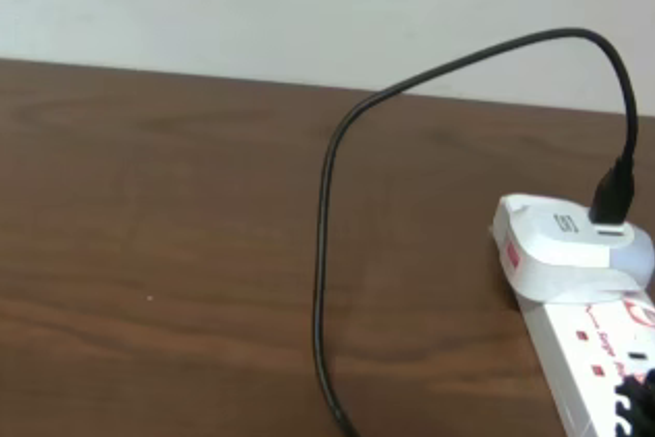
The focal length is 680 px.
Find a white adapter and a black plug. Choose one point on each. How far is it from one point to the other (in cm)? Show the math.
White adapter: pixel (579, 264), depth ≈ 32.2 cm
Black plug: pixel (614, 191), depth ≈ 33.7 cm
Difference across the image ≈ 4.3 cm
Depth difference = 33.7 - 32.2 = 1.5 cm
Total distance = sqrt(difference across the image^2 + depth difference^2) = sqrt(4.3^2 + 1.5^2) = 4.6 cm
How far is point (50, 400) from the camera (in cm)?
29.5
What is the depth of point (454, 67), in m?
0.57
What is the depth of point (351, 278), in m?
0.38
